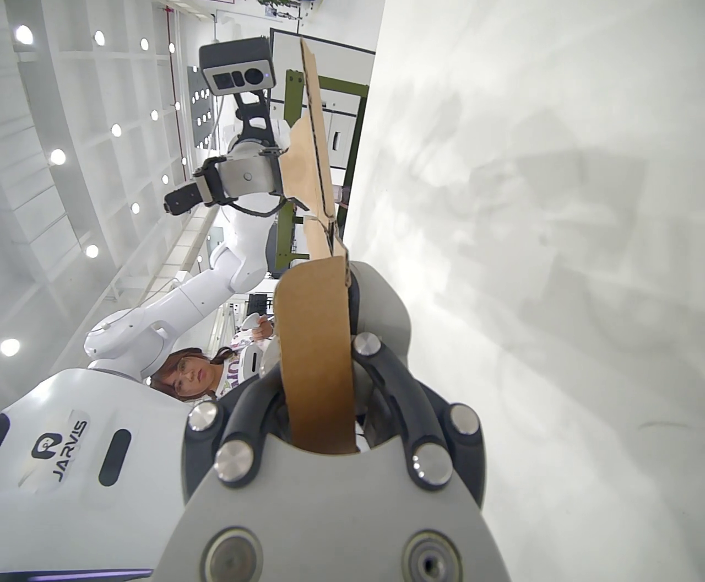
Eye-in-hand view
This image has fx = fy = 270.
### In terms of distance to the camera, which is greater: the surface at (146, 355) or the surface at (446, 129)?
the surface at (146, 355)

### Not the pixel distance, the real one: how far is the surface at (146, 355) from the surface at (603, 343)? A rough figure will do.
~67cm

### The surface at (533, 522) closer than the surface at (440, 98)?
yes

